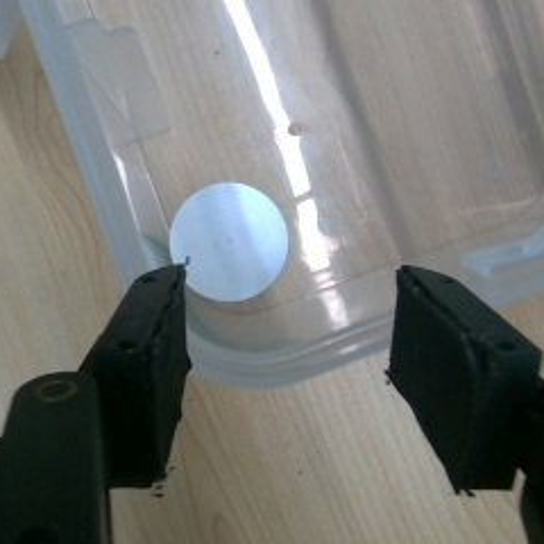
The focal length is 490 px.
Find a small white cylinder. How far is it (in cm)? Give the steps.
Location: (230, 241)
Edges: (197, 191), (262, 292)
Span in the image = √((262 − 197)² + (292 − 191)²) = 120 px
Physical span ≈ 5.2 cm
Depth = focal length × physical span / span in the image = 490 × 5.2 / 120 = 21.2 cm
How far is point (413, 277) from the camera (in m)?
0.096
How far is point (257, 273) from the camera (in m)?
0.213
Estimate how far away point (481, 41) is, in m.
0.223
